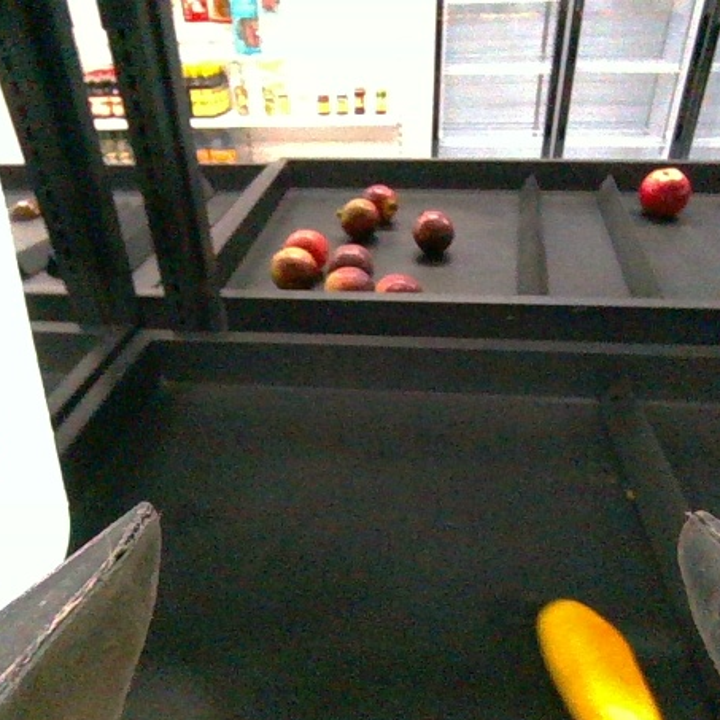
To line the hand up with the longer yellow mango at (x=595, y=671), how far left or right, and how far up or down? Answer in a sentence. Shift it 15.6 cm to the right and 33.5 cm down.
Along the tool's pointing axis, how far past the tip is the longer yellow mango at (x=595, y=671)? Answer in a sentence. That'd be 21.6 cm.
